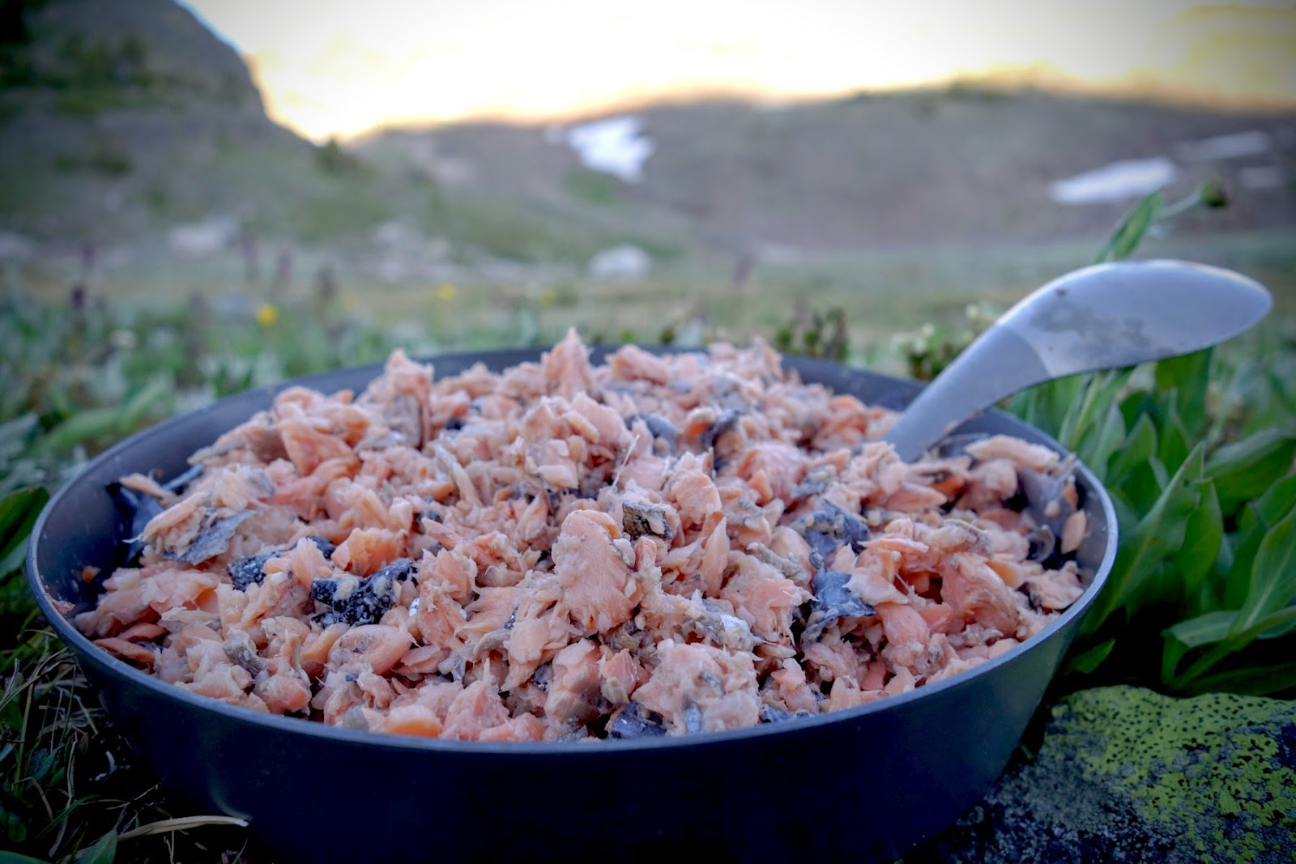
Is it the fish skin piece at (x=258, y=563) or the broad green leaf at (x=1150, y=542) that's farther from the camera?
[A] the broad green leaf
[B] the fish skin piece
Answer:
[A] the broad green leaf
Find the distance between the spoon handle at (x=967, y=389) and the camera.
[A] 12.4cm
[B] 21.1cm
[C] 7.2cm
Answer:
[B] 21.1cm
